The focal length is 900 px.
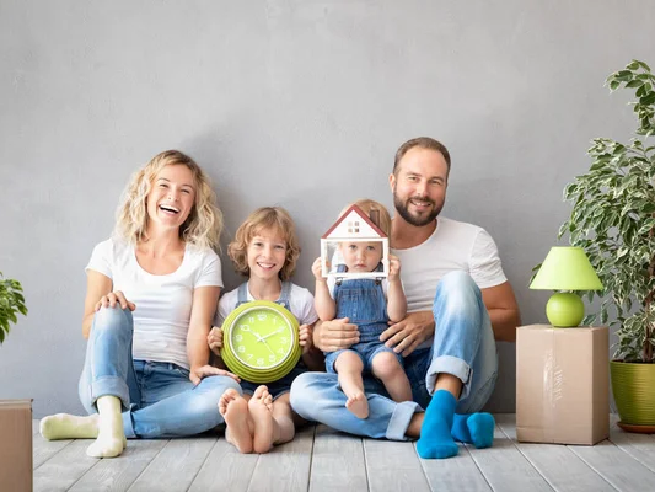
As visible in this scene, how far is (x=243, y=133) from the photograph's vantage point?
11.1 ft

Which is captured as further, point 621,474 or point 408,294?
point 408,294

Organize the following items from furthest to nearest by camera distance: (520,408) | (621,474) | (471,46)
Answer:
(471,46) → (520,408) → (621,474)

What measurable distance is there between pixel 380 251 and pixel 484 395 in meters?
0.58

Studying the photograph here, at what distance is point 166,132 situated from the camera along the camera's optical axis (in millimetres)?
3382

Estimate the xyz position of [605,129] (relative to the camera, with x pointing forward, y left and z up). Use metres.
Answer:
(3.38, -1.05, 0.44)

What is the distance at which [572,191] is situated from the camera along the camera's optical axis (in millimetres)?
3022

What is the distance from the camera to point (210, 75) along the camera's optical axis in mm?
3379

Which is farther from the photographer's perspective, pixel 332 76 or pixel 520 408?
pixel 332 76

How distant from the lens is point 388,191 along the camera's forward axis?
338cm

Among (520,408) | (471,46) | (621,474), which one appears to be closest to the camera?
(621,474)

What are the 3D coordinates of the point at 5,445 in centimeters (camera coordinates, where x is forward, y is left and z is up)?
(189, 68, -42)

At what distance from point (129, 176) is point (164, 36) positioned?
54 cm

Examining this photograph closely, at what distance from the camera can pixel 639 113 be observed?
299 cm

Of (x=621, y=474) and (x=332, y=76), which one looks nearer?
(x=621, y=474)

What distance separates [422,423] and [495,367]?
1.17 feet

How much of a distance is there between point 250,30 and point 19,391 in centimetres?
162

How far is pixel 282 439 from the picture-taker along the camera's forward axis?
2.75m

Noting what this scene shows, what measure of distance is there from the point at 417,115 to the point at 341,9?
0.49 m

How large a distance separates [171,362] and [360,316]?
2.27ft

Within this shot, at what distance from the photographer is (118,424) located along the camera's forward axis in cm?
265

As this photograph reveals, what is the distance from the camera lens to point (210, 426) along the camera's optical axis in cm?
283

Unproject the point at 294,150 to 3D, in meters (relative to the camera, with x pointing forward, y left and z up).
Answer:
(3.38, 0.13, 0.36)
